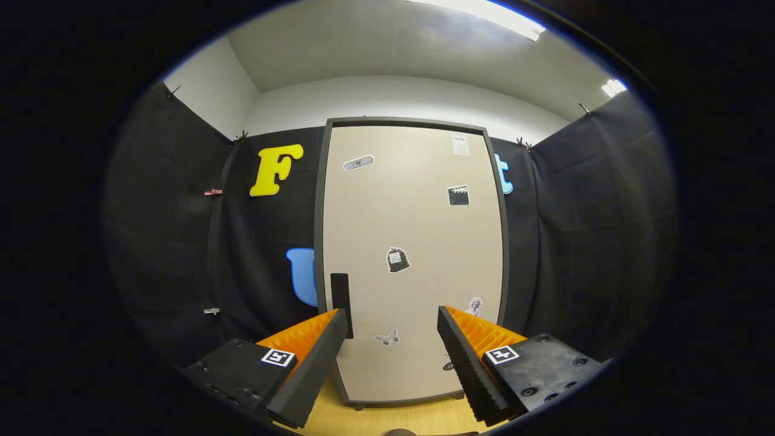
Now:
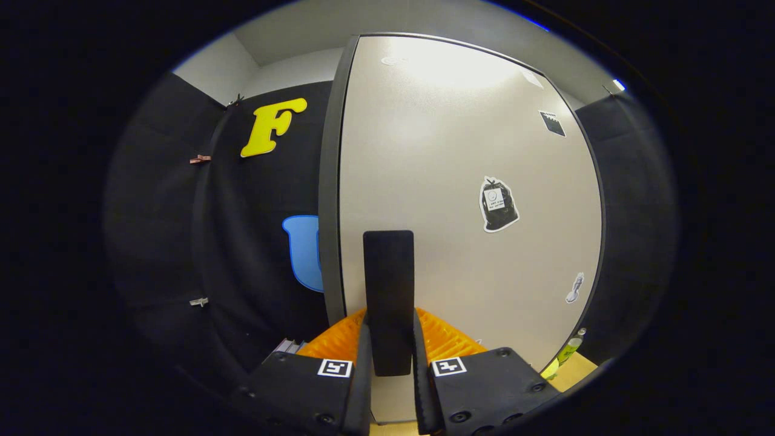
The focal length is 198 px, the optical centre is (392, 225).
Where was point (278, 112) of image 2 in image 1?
[280, 157]
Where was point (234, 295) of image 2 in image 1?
[243, 307]
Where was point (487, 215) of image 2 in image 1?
[390, 265]
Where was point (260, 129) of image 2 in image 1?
[265, 172]
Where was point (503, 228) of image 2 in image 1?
[400, 271]
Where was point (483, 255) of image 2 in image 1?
[390, 283]
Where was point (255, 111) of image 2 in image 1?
[260, 153]
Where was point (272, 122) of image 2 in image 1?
[274, 166]
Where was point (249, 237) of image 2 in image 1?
[258, 262]
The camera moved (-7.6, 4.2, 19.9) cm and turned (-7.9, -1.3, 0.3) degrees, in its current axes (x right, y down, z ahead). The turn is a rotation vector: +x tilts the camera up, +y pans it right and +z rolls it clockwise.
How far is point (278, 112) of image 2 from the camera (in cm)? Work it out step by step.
Same point in image 1: (280, 157)
Lens distortion: too large to triangulate
Depth ≈ 64.8 cm
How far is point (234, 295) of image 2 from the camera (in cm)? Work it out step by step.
Same point in image 1: (243, 307)
Lens distortion: too large to triangulate
Depth ≈ 55.8 cm
